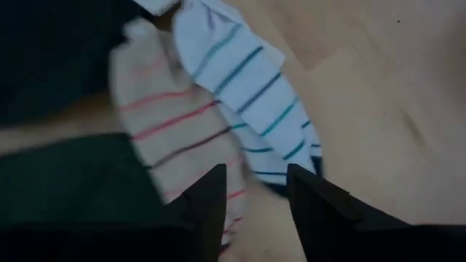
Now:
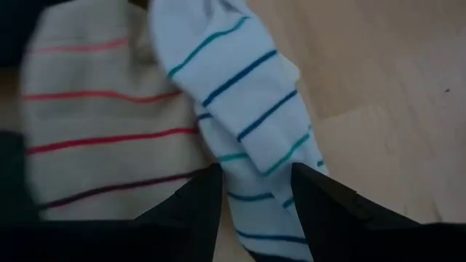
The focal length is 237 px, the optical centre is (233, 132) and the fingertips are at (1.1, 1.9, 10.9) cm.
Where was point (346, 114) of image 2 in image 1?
[325, 61]
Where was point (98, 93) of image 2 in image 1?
[157, 95]
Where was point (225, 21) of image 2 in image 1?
[223, 30]
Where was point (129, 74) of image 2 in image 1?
[170, 78]
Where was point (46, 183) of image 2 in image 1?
[147, 154]
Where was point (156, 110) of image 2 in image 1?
[193, 97]
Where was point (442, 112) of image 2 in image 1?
[397, 39]
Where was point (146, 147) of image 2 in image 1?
[193, 121]
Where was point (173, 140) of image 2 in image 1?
[207, 113]
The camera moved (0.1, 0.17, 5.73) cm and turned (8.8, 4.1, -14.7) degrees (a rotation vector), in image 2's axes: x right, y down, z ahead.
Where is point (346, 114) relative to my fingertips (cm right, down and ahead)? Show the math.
In image 1: (325, 61)
Lens distortion: small
With the camera's turn undone = (325, 61) rotated by (-8.8, -4.1, 14.7) degrees = (314, 122)
Shift in x = 314 - 346 = -32 px
Pixels from centre = 314 - 233 = 81 px
Depth = (focal length * move right - pixels from centre * move ahead) / shift = (237 * 0.1 - 81 * 5.73) / (-32) = (23.7 - 464.13) / (-32) = -440.43 / (-32) = 13.8 cm
Right of the camera = (x - centre x) * depth / focal length = (346 - 233) * 13.8 / 237 = 6.6 cm
Down from the camera = (y - centre y) * depth / focal length = (114 - 132) * 13.8 / 237 = -1.0 cm
From the fingertips = (right, down, depth) - fingertips = (6.6, -1.0, 13.8) - (1.1, 1.9, 10.9) = (5.5, -2.9, 2.9) cm
If I closed now, would that point be between the fingertips? no
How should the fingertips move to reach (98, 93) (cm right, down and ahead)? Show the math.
In image 1: (157, 95)
Lens distortion: small
With the camera's turn undone = (157, 95) rotated by (-8.8, -4.1, 14.7) degrees = (147, 111)
Shift in x = 147 - 98 = 49 px
Pixels from centre = 147 - 233 = -86 px
Depth = (focal length * move right - pixels from centre * move ahead) / shift = (237 * 0.1 - (-86) * 5.73) / 49 = (23.7 - (-492.78)) / 49 = 516.48 / 49 = 10.5 cm
Right of the camera = (x - centre x) * depth / focal length = (98 - 233) * 10.5 / 237 = -6.0 cm
Down from the camera = (y - centre y) * depth / focal length = (93 - 132) * 10.5 / 237 = -1.7 cm
From the fingertips = (right, down, depth) - fingertips = (-6.0, -1.7, 10.5) - (1.1, 1.9, 10.9) = (-7.1, -3.6, -0.4) cm
If I closed now, would that point be between the fingertips? no
